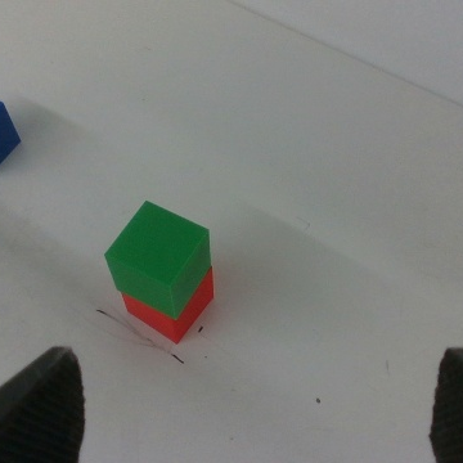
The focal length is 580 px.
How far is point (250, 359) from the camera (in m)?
0.444
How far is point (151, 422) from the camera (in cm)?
41.8
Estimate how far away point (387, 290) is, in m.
0.477
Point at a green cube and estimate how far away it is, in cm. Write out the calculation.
Position in the image: (158, 251)
Endpoints: (118, 237), (200, 279)
Apparent size = sqrt((200 - 118)^2 + (279 - 237)^2) = 92 px
True size ≈ 6.6 cm
Distance = focal length * true size / apparent size = 580 * 6.6 / 92 = 41.6 cm
